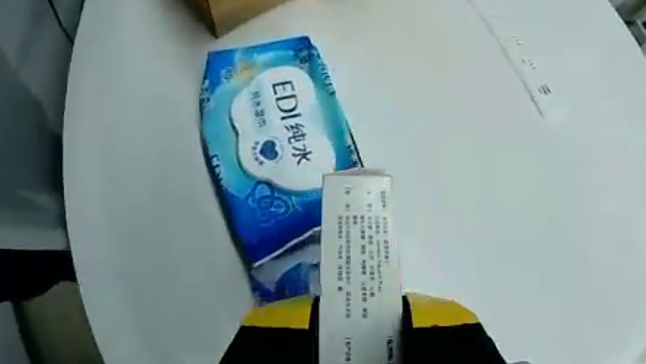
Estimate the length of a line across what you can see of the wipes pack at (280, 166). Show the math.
True span ≈ 10.9 cm
Opposite edges: (219, 187), (353, 142)
Span in pixels = √((353 - 219)² + (187 - 142)²) = 141 px
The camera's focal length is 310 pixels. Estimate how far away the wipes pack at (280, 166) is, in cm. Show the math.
Distance from the camera = focal length × true span / span in pixels = 310 × 10.9 / 141 = 24.0 cm
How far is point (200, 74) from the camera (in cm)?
27.5
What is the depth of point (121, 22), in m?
0.276
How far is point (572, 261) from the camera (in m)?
0.295
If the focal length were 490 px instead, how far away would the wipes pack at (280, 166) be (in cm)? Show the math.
Distance from the camera = focal length × true span / span in pixels = 490 × 10.9 / 141 = 37.9 cm
